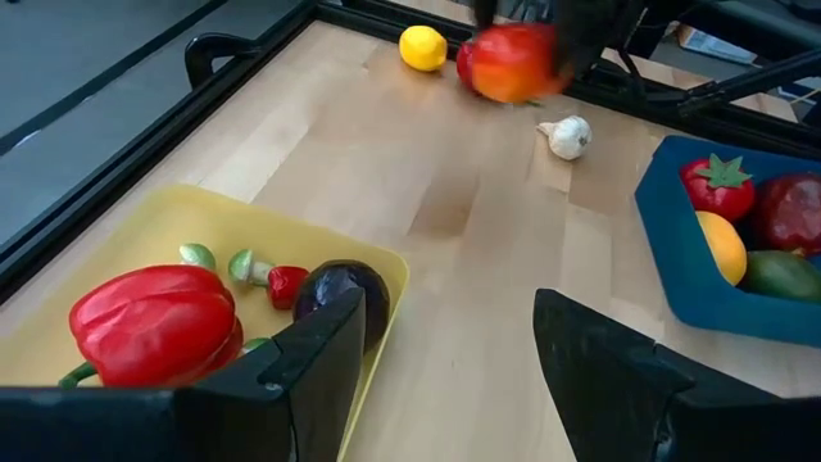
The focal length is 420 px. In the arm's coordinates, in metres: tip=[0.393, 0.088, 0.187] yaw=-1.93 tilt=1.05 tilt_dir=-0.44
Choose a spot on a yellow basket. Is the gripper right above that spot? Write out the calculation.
Yellow basket: pixel (322, 238)
Where the gripper would land: below the image
Offset right in the image ≈ -0.063 m
Offset up in the image ≈ 0.156 m
Image right, in the arm's axes = (cos(yaw), sin(yaw)) = (cos(-1.93), sin(-1.93)) = (-0.352, -0.936)
Image up, in the arm's axes = (-sin(yaw), cos(yaw)) = (0.936, -0.352)
Move = offset right * image right + offset up * image up = -0.063 * (-0.352, -0.936) + 0.156 * (0.936, -0.352) = (0.168, 0.004) m
Target = tip + move = (0.393, 0.088) + (0.168, 0.004) = (0.561, 0.092) m
Distance to move = sqrt(0.168^2 + 0.004^2) = 0.168 m
Lined up (within 0.02 m)? 0.168 >= 0.02, so no
